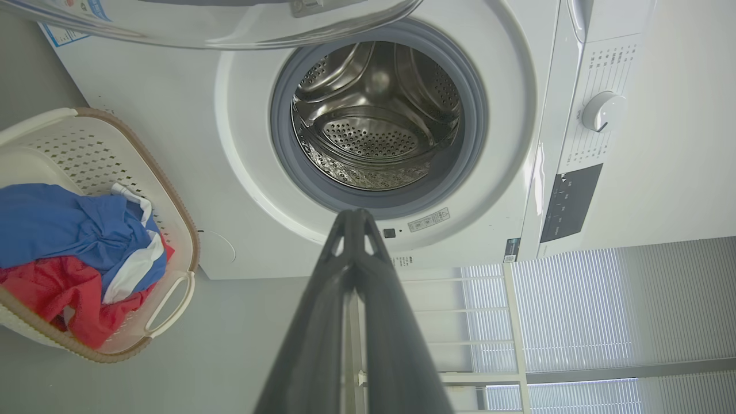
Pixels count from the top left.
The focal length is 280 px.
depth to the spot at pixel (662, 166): 19in.
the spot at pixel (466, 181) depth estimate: 20in.
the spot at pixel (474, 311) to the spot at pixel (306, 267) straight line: 66in.
